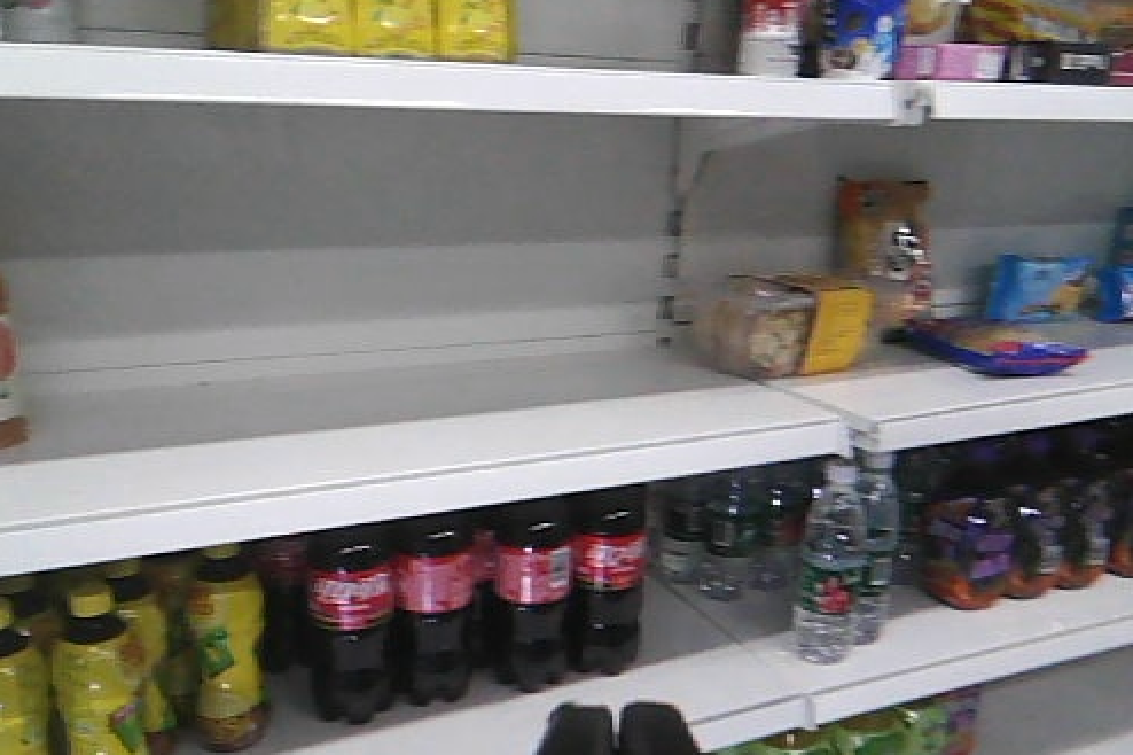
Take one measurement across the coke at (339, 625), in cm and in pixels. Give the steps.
True size ≈ 7.0 cm
Edges: (310, 625), (388, 625)
Size in the image = 388 − 310 = 78 px
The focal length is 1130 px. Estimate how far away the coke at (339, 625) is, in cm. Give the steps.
Distance = focal length × true size / size in the image = 1130 × 7.0 / 78 = 101.4 cm
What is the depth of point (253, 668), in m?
1.021
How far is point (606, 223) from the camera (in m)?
1.259
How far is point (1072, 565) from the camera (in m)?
1.426
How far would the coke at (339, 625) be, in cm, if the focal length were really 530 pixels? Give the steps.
Distance = focal length × true size / size in the image = 530 × 7.0 / 78 = 47.6 cm
